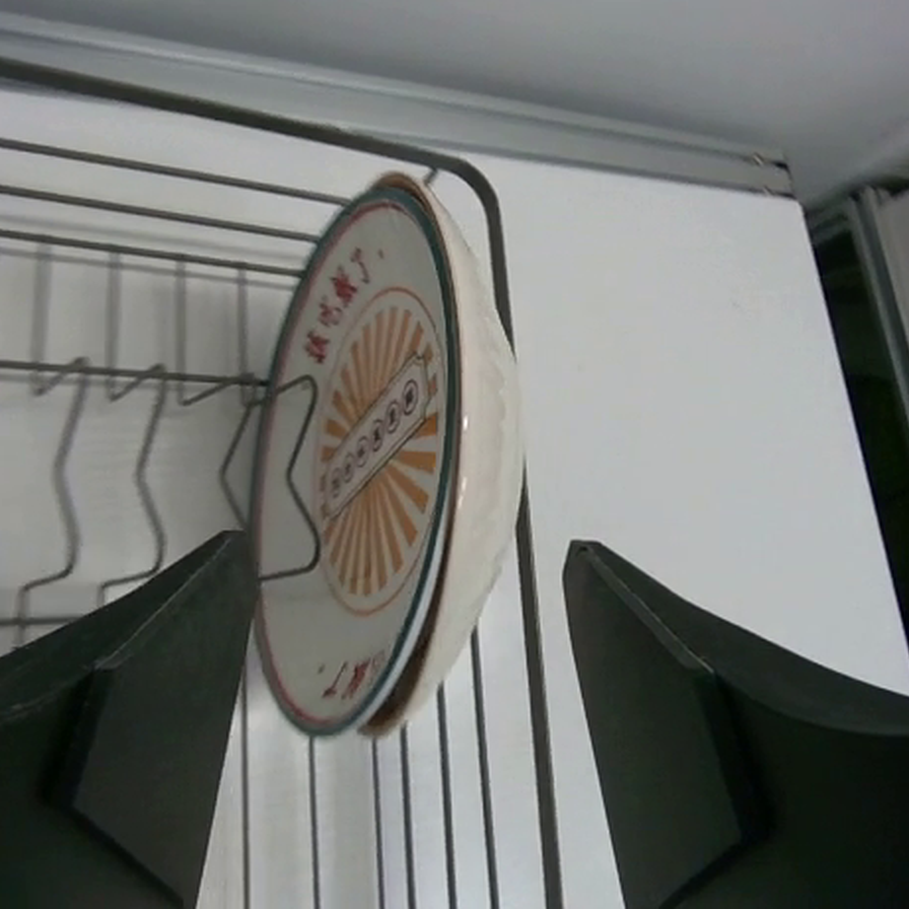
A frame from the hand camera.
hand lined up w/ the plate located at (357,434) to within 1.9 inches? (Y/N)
N
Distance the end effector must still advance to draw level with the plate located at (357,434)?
4.6 inches
